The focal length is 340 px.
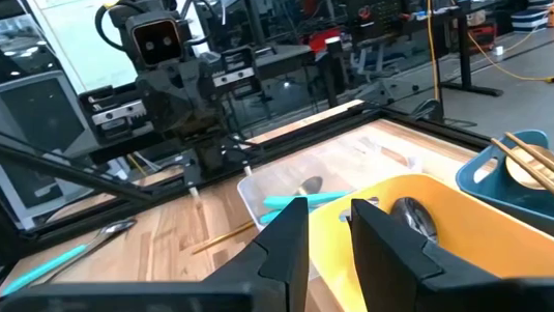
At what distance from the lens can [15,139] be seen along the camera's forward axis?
602mm

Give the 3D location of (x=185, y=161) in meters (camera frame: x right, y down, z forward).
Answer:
(-0.192, 0.011, 0.729)

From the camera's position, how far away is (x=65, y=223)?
0.646 meters

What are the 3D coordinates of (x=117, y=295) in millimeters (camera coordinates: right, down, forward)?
(-17, 15, 36)

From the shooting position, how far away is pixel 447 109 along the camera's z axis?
280.4 cm

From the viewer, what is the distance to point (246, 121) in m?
3.580

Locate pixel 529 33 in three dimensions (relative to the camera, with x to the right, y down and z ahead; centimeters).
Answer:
(330.4, -160.1, 410.4)

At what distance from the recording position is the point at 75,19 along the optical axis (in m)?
2.774

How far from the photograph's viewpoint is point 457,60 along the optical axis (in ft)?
11.481

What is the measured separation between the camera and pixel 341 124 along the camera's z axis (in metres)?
0.720

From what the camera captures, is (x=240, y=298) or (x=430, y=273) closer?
(x=240, y=298)

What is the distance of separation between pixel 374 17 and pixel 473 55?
226.9cm

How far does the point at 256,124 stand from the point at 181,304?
352.5 centimetres

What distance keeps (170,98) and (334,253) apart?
22.4 cm

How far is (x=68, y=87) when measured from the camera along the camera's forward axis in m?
1.840

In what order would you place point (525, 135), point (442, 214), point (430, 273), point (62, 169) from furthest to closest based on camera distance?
point (62, 169) > point (525, 135) > point (442, 214) > point (430, 273)

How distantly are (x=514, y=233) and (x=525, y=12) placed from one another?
17.884 ft

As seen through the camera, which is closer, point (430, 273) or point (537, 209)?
point (430, 273)

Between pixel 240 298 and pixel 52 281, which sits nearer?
pixel 240 298

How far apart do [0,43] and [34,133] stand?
6.239 ft

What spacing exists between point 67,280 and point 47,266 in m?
0.057

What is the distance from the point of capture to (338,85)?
3.490 metres

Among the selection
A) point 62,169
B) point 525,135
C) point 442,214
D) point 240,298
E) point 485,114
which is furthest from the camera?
point 485,114
